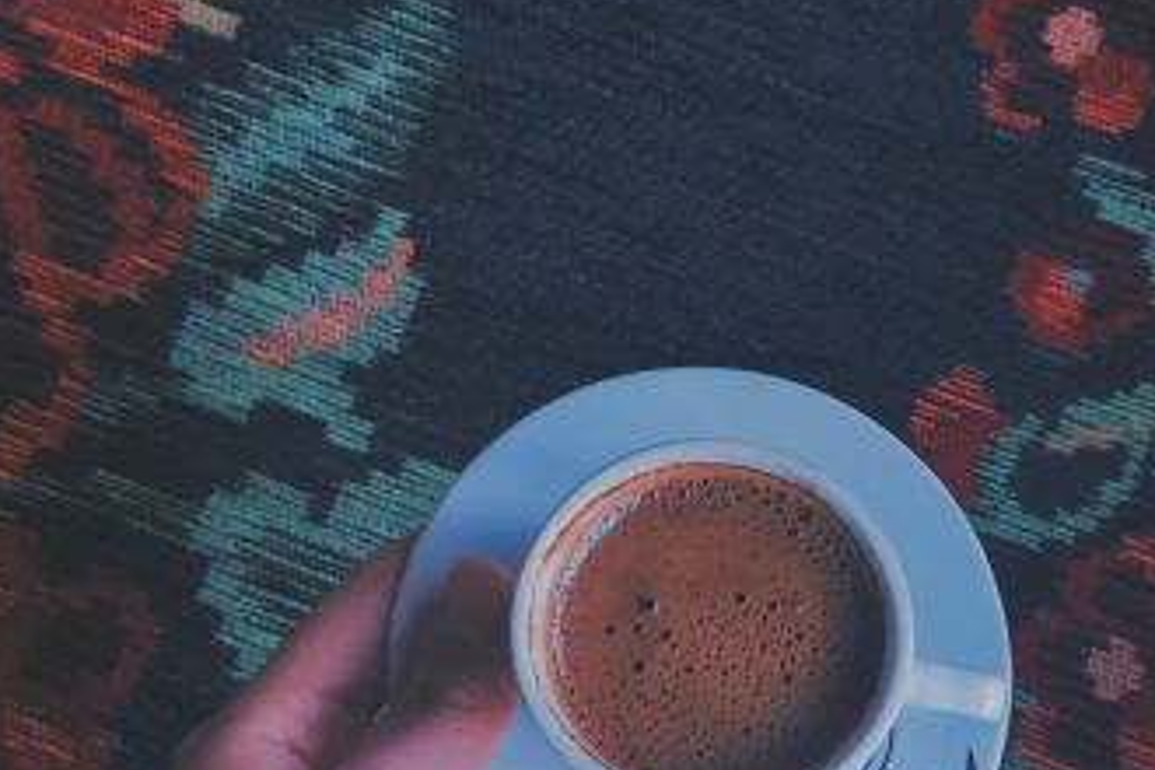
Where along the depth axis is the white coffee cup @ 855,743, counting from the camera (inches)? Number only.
18.7

